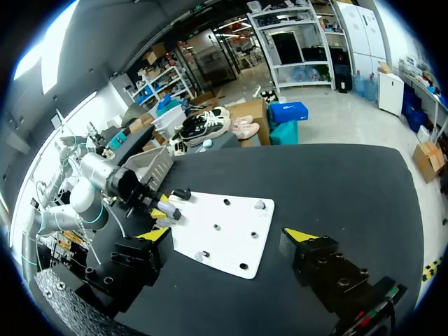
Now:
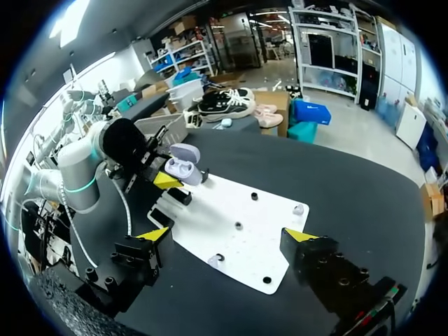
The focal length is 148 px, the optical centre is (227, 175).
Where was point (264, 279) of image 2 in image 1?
[241, 266]
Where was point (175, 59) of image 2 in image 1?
[154, 89]
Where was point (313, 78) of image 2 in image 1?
[287, 76]
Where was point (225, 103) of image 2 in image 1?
[203, 126]
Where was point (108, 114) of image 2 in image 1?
[101, 154]
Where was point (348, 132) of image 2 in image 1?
[331, 120]
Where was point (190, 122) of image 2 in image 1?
[176, 149]
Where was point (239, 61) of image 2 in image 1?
[215, 78]
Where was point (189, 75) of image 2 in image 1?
[170, 103]
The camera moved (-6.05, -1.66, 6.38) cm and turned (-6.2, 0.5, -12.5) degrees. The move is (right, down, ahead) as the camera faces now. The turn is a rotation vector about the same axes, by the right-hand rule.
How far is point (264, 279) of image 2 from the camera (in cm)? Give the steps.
Match in image 1: (241, 266)
Lens distortion: too large to triangulate
Depth by eye ~ 16.6 cm
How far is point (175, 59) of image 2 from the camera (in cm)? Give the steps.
Match in image 1: (154, 89)
Lens distortion: too large to triangulate
Depth by eye ~ 294.3 cm
